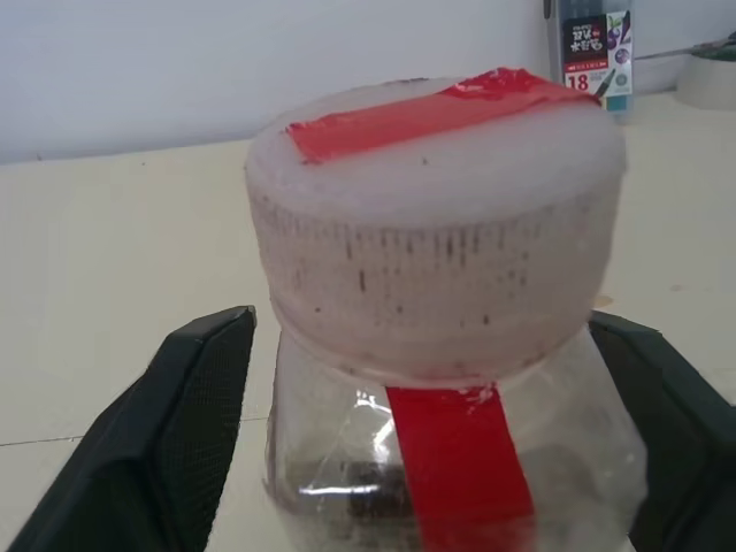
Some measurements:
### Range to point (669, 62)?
The camera is 50.6 centimetres from point (669, 62).

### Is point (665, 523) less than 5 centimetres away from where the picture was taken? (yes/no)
No

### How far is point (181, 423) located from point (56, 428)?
Straight line: 21.1 centimetres.

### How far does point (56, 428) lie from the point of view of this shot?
The depth is 22.3 centimetres.

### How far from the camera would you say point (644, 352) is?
Somewhere near 7.6 centimetres.

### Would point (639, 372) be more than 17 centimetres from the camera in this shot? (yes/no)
No

